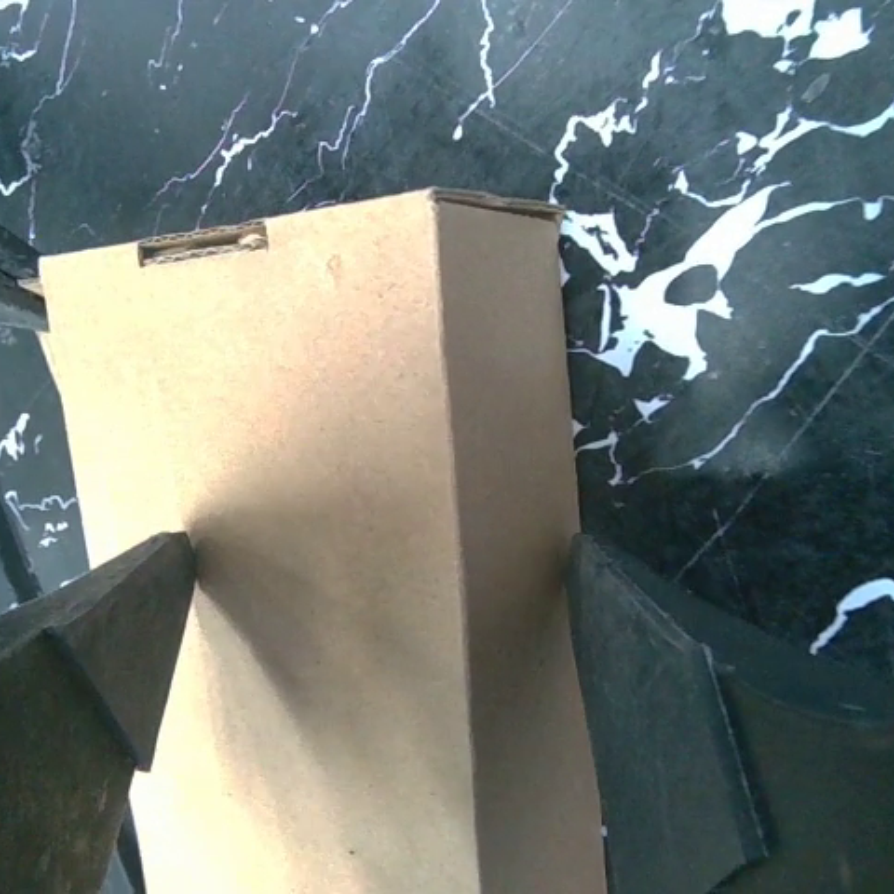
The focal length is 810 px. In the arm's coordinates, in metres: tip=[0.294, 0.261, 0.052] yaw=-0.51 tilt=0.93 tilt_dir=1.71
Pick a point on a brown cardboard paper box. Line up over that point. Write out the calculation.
Brown cardboard paper box: at (313, 377)
Spot straight below the gripper: (374, 550)
Gap right in the image ≈ 0.004 m
Gap up in the image ≈ 0.033 m
Image right, in the arm's axes = (cos(yaw), sin(yaw)) = (cos(-0.51), sin(-0.51)) = (0.873, -0.488)
Image up, in the arm's axes = (-sin(yaw), cos(yaw)) = (0.488, 0.873)
Move = gap right × image right + gap up × image up = 0.004 × (0.873, -0.488) + 0.033 × (0.488, 0.873) = (0.020, 0.027) m
Goal = tip + move = (0.294, 0.261) + (0.020, 0.027) = (0.314, 0.288) m
Distance to move = √(0.020² + 0.027²) = 0.034 m
Lined up to begin with (within 0.02 m)? 0.034 ≥ 0.02, so no
